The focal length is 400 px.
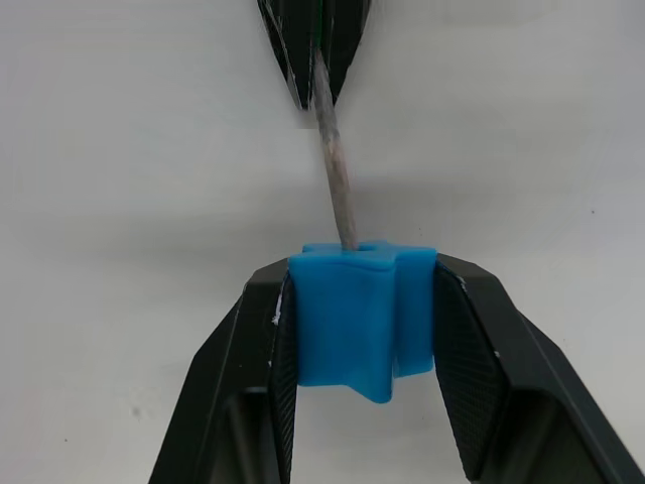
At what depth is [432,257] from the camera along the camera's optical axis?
83 millimetres

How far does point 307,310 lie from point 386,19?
8.4 centimetres

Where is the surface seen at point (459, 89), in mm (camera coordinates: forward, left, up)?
(113, -39, 43)

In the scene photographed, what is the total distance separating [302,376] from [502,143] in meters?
0.087

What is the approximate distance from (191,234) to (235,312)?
50mm

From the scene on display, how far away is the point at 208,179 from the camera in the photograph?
0.360 feet

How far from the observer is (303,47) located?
0.095 m

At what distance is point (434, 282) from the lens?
8.3 centimetres

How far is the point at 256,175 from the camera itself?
110 mm

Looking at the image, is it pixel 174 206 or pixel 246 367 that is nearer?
pixel 246 367

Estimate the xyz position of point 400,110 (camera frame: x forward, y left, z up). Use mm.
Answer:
(110, -22, 36)

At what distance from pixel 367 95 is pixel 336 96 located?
1.1 cm

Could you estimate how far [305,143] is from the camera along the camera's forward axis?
0.359 ft

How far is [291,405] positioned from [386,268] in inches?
1.24

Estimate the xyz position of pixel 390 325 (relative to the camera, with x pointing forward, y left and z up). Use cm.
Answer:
(8.0, -1.4, -1.8)

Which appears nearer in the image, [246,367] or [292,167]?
[246,367]

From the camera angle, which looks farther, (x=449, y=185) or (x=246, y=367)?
(x=449, y=185)

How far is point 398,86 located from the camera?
0.362ft

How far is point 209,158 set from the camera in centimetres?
10.9

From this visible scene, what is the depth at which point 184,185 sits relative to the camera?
0.110 metres

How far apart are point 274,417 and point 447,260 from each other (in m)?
0.047
